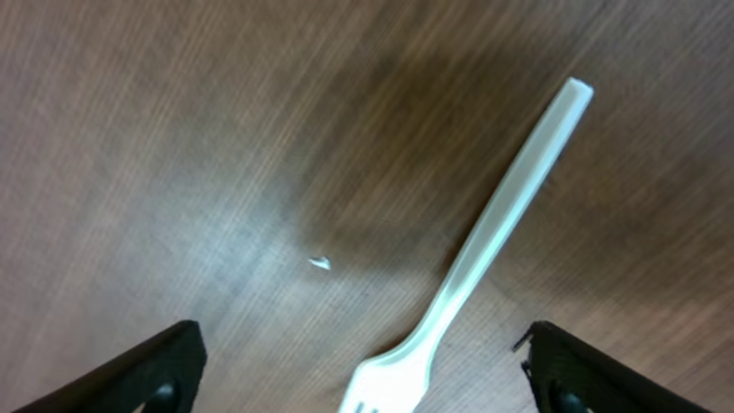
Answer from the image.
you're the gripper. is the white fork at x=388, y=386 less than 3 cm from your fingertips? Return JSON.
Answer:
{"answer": false}
